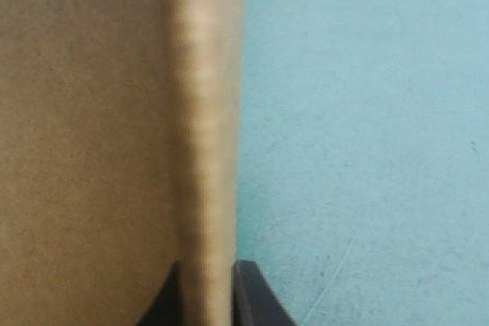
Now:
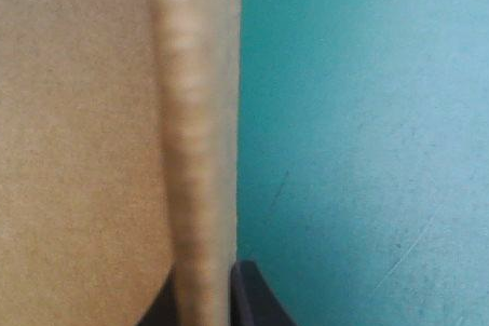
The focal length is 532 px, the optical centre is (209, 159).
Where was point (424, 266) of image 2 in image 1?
[349, 293]
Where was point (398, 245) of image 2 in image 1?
[322, 273]
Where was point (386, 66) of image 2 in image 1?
[293, 83]
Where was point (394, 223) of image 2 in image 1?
[315, 250]
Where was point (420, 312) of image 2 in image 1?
out of view
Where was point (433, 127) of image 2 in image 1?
[344, 147]
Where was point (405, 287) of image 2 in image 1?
[332, 318]
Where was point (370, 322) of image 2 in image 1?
out of view
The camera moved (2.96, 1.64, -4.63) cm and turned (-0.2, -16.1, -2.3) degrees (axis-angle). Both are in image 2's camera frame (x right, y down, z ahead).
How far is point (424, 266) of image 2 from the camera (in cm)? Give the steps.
Match in image 1: (349, 293)
Lens distortion: small
Corrected for the turn = (349, 293) rotated by (0.2, 16.1, 2.3) degrees = (520, 317)
Parallax in x = 520 - 424 = 96 px
Pixels from centre = 520 - 209 = 311 px
Depth = (focal length * move right - pixels from centre * move ahead) / parallax = (532 * 2.96 - 311 * (-4.63)) / 96 = (1574.72 - (-1439.93)) / 96 = 3014.65 / 96 = 31.4 cm
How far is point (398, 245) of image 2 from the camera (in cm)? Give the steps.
Match in image 1: (322, 273)
Lens distortion: small
Corrected for the turn = (322, 273) rotated by (0.2, 16.1, 2.3) degrees = (487, 291)
Parallax in x = 487 - 398 = 89 px
Pixels from centre = 487 - 209 = 278 px
Depth = (focal length * move right - pixels from centre * move ahead) / parallax = (532 * 2.96 - 278 * (-4.63)) / 89 = (1574.72 - (-1287.14)) / 89 = 2861.86 / 89 = 32.2 cm
